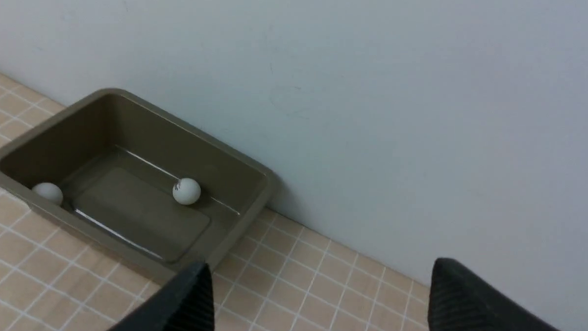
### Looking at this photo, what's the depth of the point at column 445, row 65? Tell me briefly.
The distance between the lens and the point at column 445, row 65 is 46 cm.

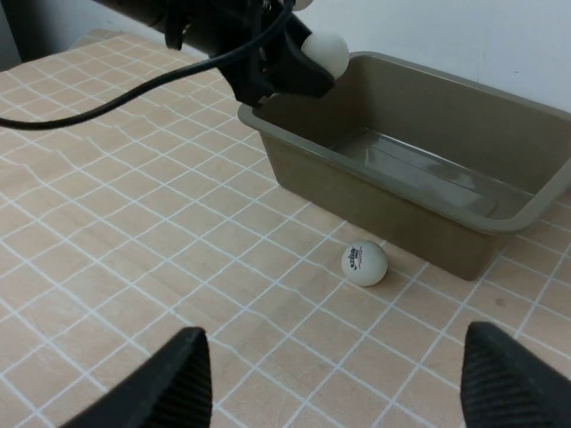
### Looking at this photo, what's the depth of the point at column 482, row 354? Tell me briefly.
The distance between the lens and the point at column 482, row 354 is 10 cm.

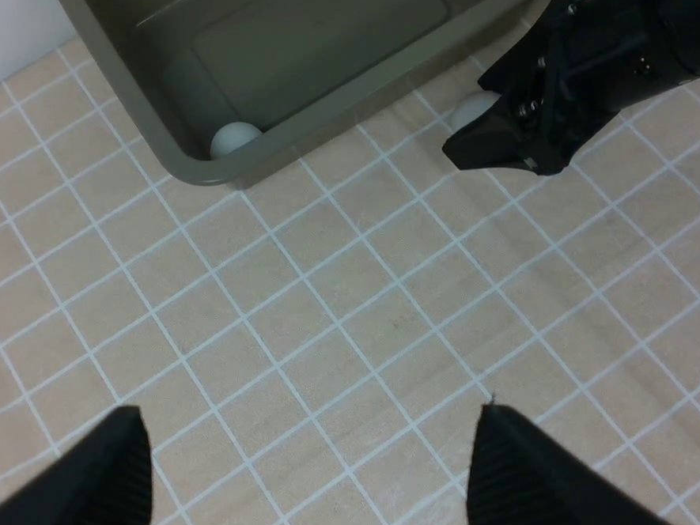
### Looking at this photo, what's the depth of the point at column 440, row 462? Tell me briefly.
The distance between the lens and the point at column 440, row 462 is 43 cm.

